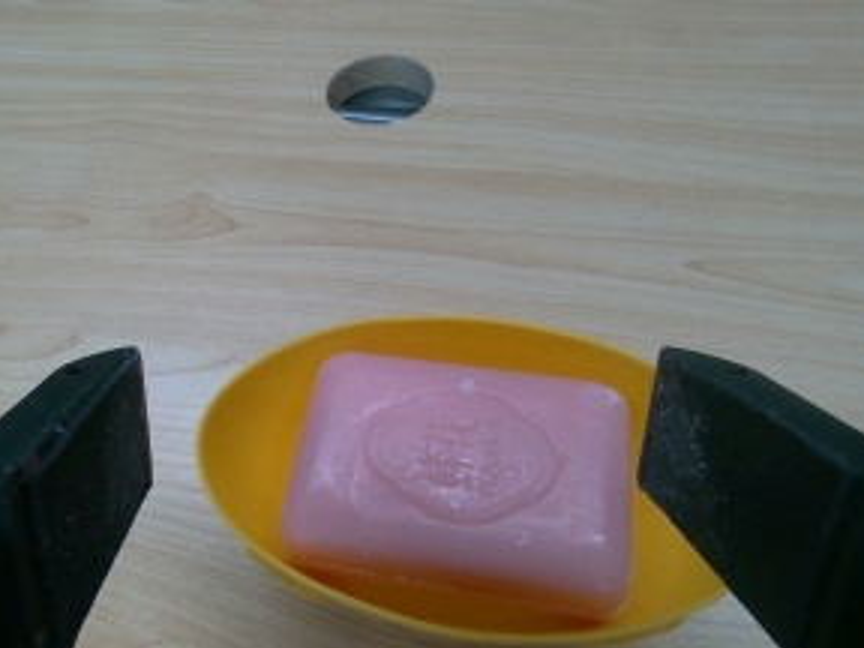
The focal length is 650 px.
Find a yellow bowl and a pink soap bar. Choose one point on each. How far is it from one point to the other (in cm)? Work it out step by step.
Yellow bowl: pixel (250, 427), depth ~ 16.8 cm
Pink soap bar: pixel (463, 487), depth ~ 14.4 cm
Gap across the image ~ 5.2 cm
Depth gap = 16.8 - 14.4 = 2.4 cm
Distance = sqrt(gap across the image**2 + depth gap**2) = sqrt(5.2**2 + 2.4**2) = 5.7 cm
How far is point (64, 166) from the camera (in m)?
0.302
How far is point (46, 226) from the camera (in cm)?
28.3
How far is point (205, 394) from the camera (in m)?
0.229
